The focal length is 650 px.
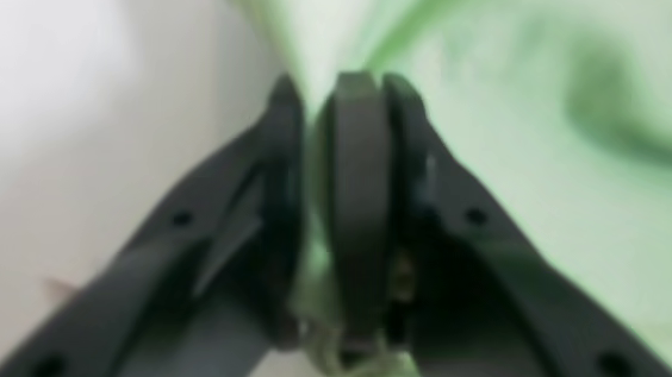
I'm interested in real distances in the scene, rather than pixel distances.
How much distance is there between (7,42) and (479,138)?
4.44 inches

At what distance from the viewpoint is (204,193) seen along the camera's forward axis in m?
0.09

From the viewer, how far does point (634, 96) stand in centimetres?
15.1

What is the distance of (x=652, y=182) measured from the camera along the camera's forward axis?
0.16 m

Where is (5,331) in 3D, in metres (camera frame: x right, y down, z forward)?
(-0.074, 0.032, 0.147)

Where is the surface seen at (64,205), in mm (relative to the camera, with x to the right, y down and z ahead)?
(-62, 4, 148)

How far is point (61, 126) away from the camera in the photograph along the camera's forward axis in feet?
0.49

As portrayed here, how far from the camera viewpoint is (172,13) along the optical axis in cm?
15.1

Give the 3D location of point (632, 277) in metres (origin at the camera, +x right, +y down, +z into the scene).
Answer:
(0.071, 0.021, 0.156)

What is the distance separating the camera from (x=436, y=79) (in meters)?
0.15

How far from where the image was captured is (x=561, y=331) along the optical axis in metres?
0.07

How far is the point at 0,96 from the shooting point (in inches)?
5.88

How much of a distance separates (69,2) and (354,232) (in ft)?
0.33

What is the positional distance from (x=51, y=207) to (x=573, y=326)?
0.12m

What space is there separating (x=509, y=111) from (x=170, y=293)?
10.3 cm

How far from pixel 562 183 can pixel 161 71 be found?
98 mm

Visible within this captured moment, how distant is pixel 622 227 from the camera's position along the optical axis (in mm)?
156
